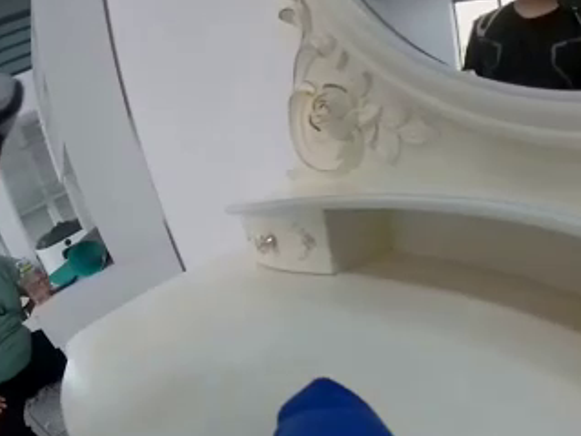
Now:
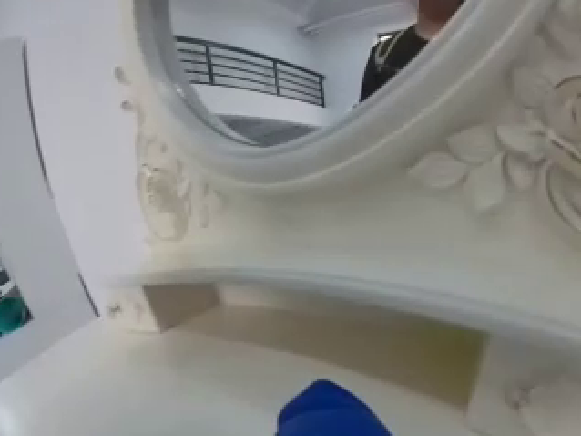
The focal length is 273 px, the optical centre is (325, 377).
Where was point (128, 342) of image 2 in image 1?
[282, 281]
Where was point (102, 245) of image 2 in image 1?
[204, 186]
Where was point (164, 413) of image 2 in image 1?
[424, 372]
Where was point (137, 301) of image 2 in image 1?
[307, 231]
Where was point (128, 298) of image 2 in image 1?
[292, 227]
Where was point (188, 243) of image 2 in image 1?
[357, 179]
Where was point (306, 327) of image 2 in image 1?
[532, 292]
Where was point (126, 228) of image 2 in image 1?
[245, 165]
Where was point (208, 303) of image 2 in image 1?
[381, 250]
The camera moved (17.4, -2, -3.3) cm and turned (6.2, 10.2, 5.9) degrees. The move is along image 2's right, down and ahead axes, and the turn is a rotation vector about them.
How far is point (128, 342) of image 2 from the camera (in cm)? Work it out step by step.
Match in image 1: (282, 281)
Lens distortion: too large to triangulate
Estimated depth ≈ 35.0 cm
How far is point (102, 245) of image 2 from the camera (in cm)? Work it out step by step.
Match in image 1: (204, 186)
Lens distortion: too large to triangulate
Estimated depth ≈ 63.7 cm
